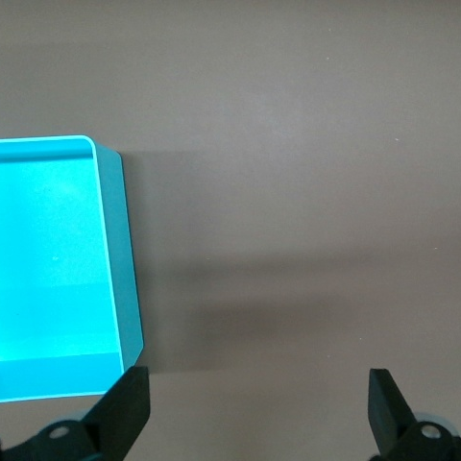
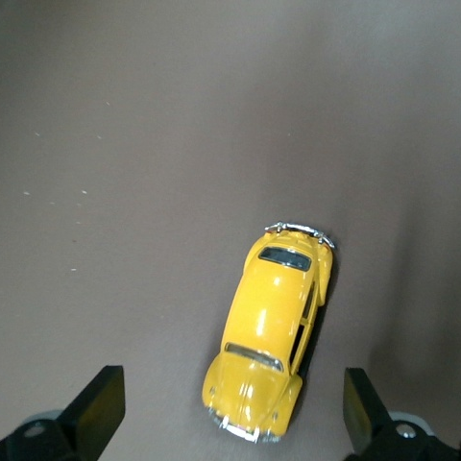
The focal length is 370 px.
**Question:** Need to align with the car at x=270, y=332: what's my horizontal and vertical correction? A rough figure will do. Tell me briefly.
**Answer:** It needs 15 mm to the right and 18 mm up.

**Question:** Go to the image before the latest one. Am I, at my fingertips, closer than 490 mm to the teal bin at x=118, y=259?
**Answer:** yes

